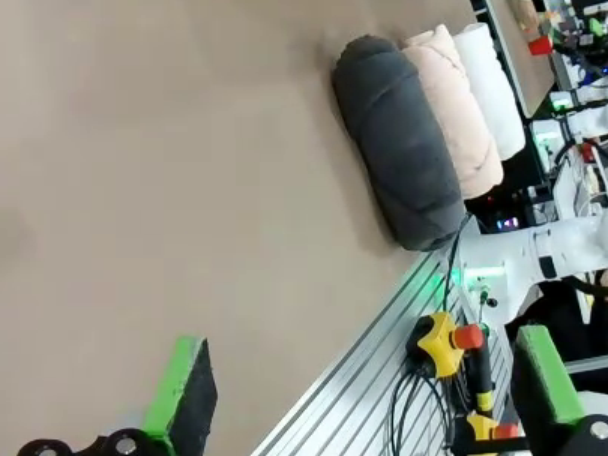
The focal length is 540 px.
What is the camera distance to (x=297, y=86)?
451 millimetres

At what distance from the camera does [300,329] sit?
0.392 m

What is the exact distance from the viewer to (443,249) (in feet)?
3.239

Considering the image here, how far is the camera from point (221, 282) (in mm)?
338

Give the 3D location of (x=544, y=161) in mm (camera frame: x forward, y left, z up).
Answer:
(1932, -916, 250)

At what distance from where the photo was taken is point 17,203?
23.7 centimetres

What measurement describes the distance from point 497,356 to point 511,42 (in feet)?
4.338

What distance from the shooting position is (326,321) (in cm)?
41.8

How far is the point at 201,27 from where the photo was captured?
36.7 centimetres

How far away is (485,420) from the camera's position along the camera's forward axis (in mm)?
871

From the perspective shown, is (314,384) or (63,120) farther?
(314,384)

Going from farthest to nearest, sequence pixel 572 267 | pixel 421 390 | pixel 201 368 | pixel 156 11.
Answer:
pixel 572 267 > pixel 421 390 > pixel 156 11 > pixel 201 368

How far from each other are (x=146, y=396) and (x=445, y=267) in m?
0.791

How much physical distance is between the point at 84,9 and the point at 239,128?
14.0cm

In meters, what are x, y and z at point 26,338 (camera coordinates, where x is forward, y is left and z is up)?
(0.228, 0.129, -0.052)

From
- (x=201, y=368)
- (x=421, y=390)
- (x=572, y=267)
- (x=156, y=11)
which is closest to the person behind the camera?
(x=201, y=368)

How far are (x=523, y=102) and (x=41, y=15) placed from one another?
186.5cm

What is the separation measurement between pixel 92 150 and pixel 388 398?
582 mm

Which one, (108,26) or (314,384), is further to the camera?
(314,384)

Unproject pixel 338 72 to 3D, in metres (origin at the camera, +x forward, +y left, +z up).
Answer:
(0.487, -0.031, 0.143)

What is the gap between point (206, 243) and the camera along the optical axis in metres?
0.336

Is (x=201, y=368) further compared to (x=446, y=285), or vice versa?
(x=446, y=285)

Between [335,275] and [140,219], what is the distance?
19.0 cm
